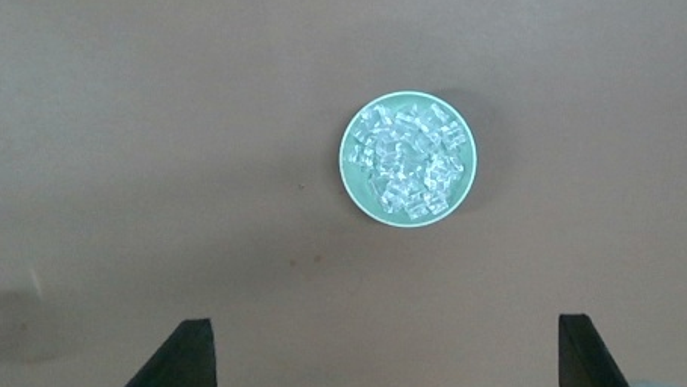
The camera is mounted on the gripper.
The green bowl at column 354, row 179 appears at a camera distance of 586 millimeters.
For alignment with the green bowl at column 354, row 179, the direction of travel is left.
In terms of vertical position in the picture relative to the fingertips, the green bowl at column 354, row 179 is further up.
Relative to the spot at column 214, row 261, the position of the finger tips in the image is lower.
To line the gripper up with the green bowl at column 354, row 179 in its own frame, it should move 57 millimeters to the left and 54 millimeters down.
